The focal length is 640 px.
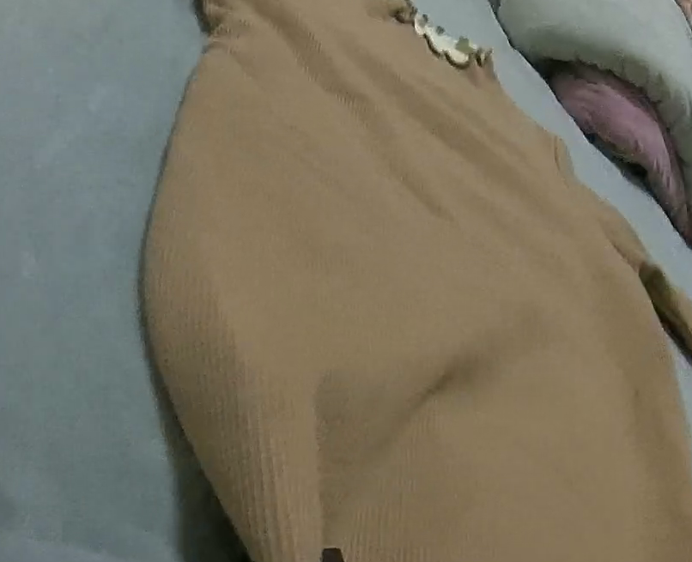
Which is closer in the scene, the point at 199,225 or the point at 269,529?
the point at 269,529

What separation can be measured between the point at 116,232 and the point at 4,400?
0.07 metres

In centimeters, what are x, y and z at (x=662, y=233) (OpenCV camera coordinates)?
(38.1, -7.2, 70.7)

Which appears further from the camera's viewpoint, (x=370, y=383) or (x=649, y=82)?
(x=649, y=82)

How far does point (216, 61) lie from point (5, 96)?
101 mm

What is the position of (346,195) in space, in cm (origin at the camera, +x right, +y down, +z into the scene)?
(0.0, -3.3, 24.7)

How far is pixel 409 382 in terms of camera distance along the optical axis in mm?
199

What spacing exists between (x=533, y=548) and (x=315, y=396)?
9.8 cm

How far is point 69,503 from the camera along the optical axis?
126 mm

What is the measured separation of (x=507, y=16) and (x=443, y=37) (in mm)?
391

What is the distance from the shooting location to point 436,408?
20.8 cm

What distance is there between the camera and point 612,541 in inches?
9.00

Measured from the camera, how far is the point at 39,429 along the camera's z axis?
0.13m

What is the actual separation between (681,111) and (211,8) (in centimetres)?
63.8

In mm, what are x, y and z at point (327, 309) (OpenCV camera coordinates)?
(-6, 9, 195)

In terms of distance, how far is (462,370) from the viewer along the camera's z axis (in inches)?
8.90

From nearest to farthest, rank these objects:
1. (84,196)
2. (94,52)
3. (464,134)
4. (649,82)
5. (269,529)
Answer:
(269,529), (84,196), (94,52), (464,134), (649,82)

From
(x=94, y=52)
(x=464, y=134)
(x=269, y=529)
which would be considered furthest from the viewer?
(x=464, y=134)

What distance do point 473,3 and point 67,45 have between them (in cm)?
68.5

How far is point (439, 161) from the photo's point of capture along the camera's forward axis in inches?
12.48

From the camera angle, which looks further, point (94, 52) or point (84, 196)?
point (94, 52)

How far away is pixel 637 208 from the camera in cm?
68.2

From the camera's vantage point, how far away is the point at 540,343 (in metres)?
0.28
